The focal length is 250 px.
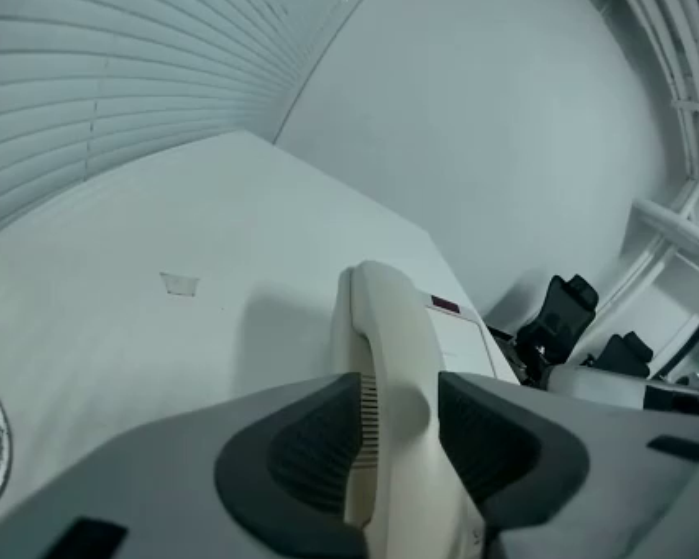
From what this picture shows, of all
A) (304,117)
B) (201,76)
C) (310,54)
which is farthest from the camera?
(304,117)

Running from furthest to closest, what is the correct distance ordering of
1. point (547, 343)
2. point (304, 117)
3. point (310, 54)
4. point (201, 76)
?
1. point (547, 343)
2. point (304, 117)
3. point (310, 54)
4. point (201, 76)

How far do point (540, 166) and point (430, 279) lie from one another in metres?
1.40

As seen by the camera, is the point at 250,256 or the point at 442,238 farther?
the point at 442,238

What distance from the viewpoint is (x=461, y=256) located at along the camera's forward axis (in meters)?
1.58

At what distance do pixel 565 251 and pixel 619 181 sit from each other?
0.78m

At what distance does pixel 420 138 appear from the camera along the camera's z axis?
3.479ft

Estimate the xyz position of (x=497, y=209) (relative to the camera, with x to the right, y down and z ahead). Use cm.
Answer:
(93.8, -44.6, 135.0)

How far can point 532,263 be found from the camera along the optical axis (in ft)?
5.43

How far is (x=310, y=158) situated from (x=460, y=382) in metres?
1.20

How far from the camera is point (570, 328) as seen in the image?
1444mm

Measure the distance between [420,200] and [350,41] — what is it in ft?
2.82

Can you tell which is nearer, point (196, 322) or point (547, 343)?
point (196, 322)

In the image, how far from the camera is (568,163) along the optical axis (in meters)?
1.13

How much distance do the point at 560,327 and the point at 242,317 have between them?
2.11 meters

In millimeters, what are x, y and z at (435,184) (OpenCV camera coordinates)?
(460, -522, 1230)

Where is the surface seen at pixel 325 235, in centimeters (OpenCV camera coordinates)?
(-4.1, -7.3, 41.3)

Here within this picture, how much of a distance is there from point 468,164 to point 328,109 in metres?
0.79

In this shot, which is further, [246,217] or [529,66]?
[529,66]

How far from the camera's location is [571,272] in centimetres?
173.3

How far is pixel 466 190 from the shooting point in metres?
1.26

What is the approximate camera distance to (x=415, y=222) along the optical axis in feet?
4.51

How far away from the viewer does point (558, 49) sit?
0.70 m
